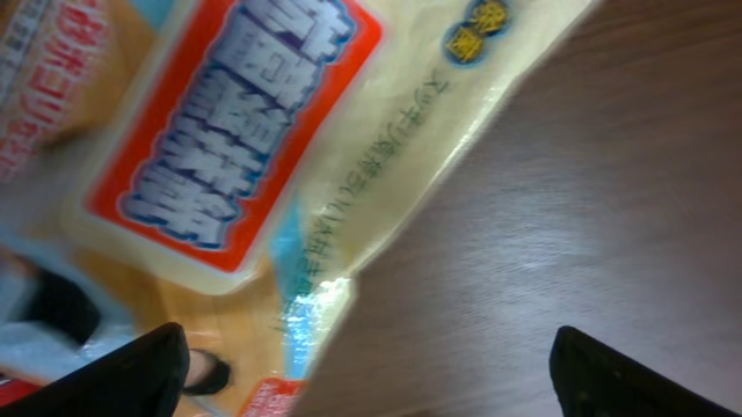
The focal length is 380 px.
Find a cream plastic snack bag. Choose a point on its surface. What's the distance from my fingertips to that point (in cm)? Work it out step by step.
Where the fingertips would meet: at (366, 345), depth ≈ 9.5 cm
Cream plastic snack bag: at (310, 104), depth ≈ 12.9 cm
Forward = object depth − fingertip depth = 12.9 − 9.5 = 3.4 cm
Right of the fingertips ≈ -1.9 cm
Down from the fingertips ≈ -7.0 cm
Distance = √(forward² + right² + down²) = √(3.4² + (-1.9)² + (-7.0)²) = 8.0 cm
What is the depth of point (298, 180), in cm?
13.7
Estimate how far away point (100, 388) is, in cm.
6.5
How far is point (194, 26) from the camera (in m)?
0.12
